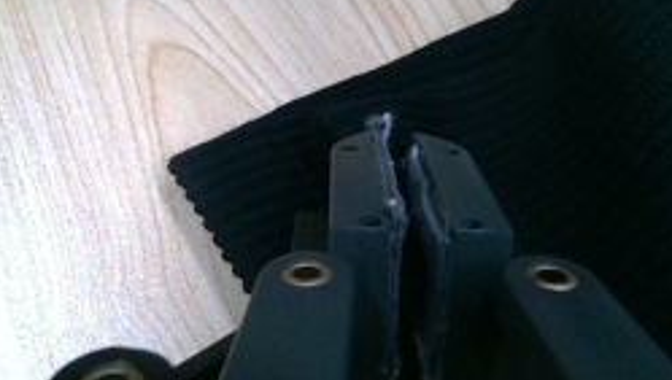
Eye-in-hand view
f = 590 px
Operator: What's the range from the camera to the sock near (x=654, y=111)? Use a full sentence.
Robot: The distance between the lens and the sock near (x=654, y=111) is 103mm.
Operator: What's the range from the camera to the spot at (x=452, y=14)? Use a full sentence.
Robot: The distance between the lens and the spot at (x=452, y=14) is 142mm.
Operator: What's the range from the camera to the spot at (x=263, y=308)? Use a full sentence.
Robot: The distance between the lens and the spot at (x=263, y=308) is 66mm.
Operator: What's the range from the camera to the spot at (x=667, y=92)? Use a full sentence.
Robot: The distance between the lens and the spot at (x=667, y=92) is 103mm.
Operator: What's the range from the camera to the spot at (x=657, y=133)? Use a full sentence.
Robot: The distance between the lens and the spot at (x=657, y=133) is 102mm.
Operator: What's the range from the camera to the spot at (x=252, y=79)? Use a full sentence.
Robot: The distance between the lens and the spot at (x=252, y=79) is 130mm.
